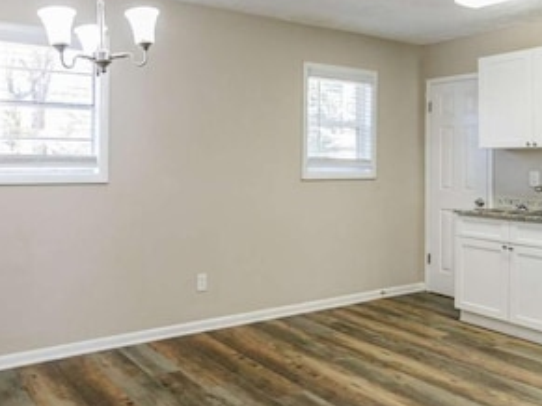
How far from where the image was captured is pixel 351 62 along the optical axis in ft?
17.1

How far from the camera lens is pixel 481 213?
15.2ft

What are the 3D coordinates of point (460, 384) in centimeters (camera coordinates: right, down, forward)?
(116, 110, 344)

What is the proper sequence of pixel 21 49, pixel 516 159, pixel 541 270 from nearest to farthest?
pixel 21 49 → pixel 541 270 → pixel 516 159

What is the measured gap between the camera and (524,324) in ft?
14.1

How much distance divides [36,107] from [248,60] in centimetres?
177

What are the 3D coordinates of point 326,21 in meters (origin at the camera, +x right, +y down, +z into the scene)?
(0.50, -1.64, 4.75)

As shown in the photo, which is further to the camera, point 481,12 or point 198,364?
point 481,12

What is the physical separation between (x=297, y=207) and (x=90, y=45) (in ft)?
8.63

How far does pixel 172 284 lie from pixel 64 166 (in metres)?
1.22

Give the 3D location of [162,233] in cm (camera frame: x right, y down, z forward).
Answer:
(-83, 22, 417)

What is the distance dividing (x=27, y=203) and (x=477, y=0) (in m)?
3.54

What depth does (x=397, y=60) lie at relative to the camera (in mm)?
5543

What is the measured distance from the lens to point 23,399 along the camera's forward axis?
123 inches

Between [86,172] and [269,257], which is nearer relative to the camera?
[86,172]

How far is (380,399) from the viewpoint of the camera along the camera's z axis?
10.5 ft

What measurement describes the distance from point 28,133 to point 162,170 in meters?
0.99

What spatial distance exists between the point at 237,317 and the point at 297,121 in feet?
5.84

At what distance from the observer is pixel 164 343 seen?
4.08 meters

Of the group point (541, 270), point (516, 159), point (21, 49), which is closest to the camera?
point (21, 49)

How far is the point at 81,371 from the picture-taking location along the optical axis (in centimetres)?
354

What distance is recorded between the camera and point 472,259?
184 inches
